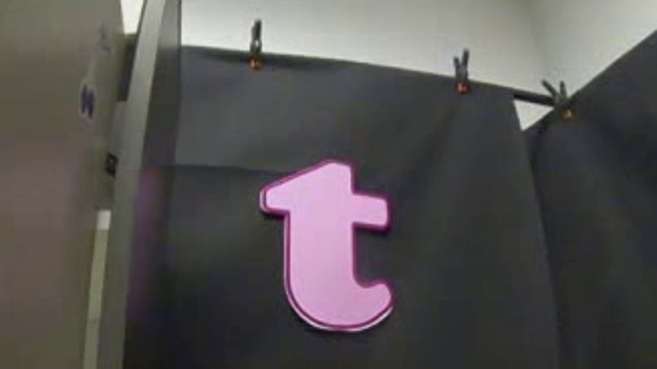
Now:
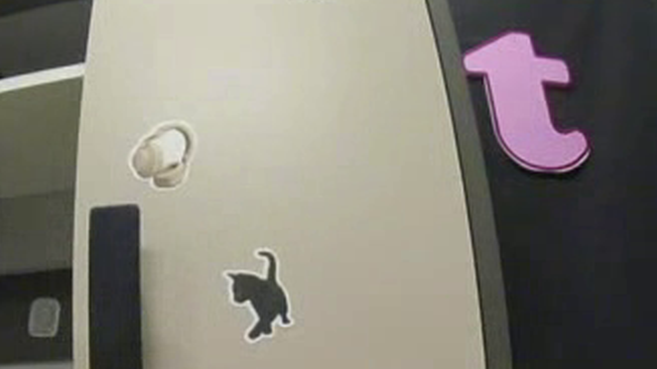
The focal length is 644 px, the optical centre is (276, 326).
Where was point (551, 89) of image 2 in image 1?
[362, 233]
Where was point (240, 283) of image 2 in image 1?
out of view
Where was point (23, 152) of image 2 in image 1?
out of view
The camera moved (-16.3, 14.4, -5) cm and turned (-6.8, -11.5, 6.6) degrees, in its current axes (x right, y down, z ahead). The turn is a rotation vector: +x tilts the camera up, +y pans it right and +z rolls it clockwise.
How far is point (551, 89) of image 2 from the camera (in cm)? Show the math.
Match in image 1: (362, 233)
Lens distortion: too large to triangulate
Depth: about 89.6 cm
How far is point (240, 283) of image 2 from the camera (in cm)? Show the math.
Match in image 1: out of view, so can't triangulate
Depth: about 39.8 cm
